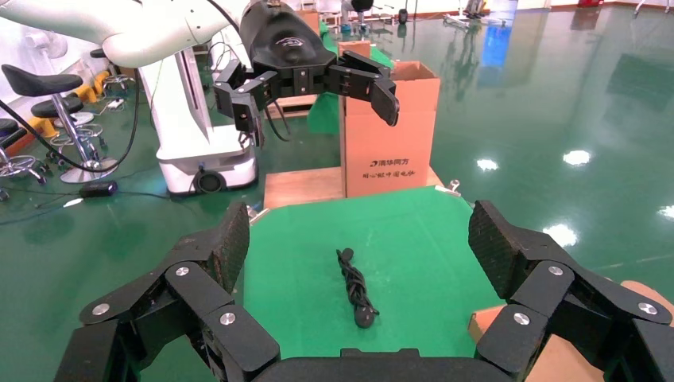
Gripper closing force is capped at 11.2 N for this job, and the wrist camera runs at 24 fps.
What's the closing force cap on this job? The closing force is capped at 11.2 N.
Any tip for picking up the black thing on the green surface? Grip the bundled middle gently
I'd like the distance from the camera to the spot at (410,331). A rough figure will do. 0.6 metres from the camera.
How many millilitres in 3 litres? 3000 mL
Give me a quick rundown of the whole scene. A black bundled cable lies on a green surface between the open jaws of a gripper. Behind it are an upright cardboard carton and a white robot arm with a black gripper. The room has a shiny green floor, with stools over on the left.
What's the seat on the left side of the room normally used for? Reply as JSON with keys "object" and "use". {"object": "stool", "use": "sitting on while working"}
